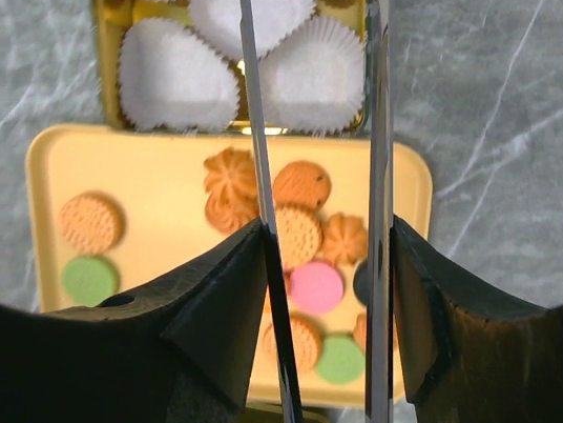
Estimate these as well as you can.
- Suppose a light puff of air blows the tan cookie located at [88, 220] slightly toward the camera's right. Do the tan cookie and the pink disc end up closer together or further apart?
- closer together
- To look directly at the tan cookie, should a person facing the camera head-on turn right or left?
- right
